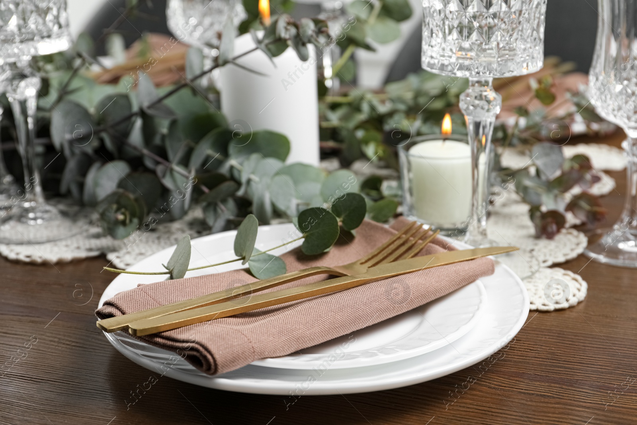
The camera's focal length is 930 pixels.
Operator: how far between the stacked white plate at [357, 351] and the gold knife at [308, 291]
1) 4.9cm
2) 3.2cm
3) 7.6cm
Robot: 1
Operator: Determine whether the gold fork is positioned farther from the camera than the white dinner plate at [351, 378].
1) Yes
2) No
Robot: 1
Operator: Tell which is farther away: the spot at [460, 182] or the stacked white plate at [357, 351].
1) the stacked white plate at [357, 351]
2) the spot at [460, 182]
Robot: 2
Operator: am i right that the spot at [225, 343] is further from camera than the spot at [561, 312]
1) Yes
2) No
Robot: 2
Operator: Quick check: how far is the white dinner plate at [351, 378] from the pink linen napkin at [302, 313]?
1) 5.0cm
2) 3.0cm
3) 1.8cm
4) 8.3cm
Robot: 1
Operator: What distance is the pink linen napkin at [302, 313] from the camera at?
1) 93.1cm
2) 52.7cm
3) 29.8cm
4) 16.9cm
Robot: 2
